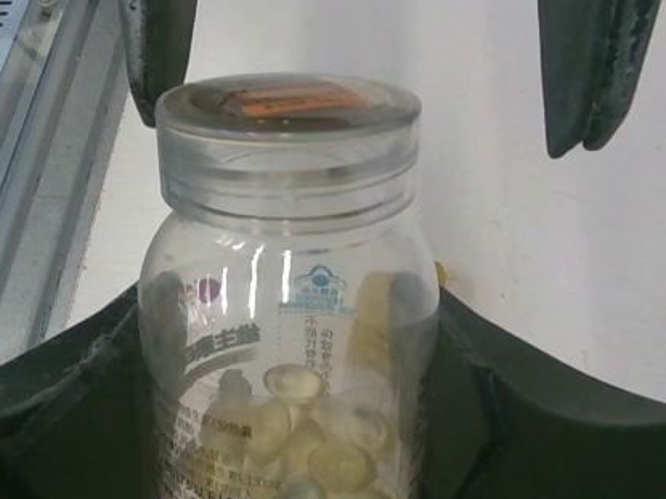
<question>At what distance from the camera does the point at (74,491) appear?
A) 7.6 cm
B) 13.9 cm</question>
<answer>A)</answer>
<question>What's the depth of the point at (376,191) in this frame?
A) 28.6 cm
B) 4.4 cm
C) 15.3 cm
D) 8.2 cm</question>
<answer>D)</answer>
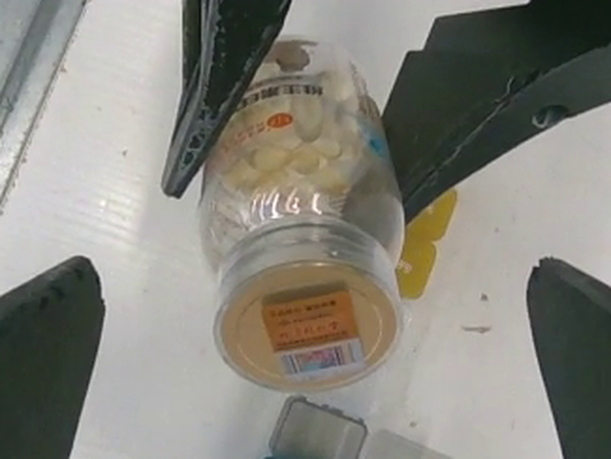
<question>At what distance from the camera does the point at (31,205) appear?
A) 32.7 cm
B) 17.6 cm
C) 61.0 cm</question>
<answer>A)</answer>
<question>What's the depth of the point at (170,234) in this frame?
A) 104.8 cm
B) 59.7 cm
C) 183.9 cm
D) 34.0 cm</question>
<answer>D)</answer>
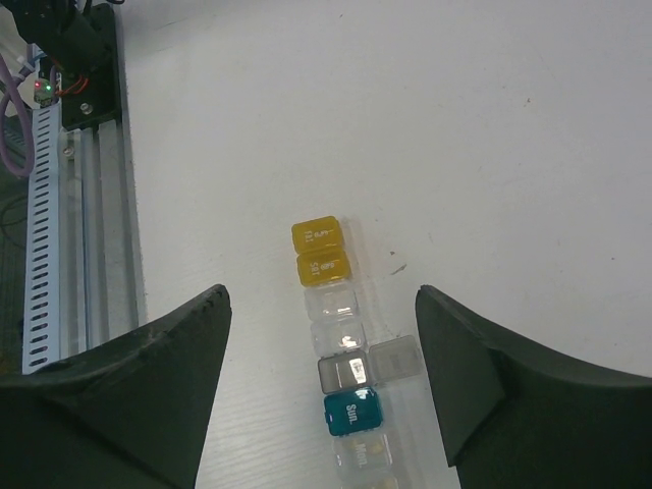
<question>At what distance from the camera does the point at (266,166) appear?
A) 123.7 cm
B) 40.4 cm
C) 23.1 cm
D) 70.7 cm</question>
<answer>B)</answer>
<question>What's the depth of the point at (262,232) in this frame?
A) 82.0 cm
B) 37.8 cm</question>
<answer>B)</answer>
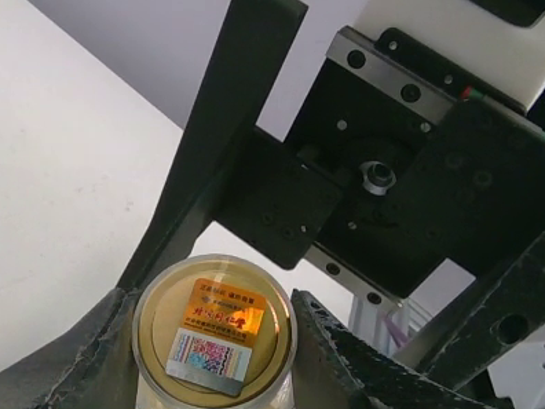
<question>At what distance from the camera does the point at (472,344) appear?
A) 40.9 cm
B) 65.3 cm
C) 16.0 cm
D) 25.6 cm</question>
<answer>C)</answer>
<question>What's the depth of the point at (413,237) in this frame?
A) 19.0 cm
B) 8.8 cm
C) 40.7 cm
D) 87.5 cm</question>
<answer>A)</answer>
